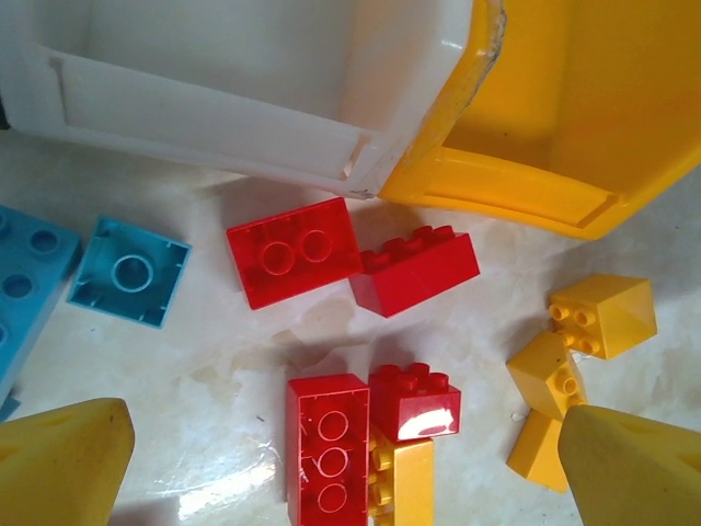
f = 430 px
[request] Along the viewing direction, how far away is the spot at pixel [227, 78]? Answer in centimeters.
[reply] approx. 17.5 centimeters
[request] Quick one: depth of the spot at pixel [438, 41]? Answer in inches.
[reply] approx. 4.8 inches
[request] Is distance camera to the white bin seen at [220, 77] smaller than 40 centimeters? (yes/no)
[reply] yes
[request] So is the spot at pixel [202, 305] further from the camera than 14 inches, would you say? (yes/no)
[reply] no
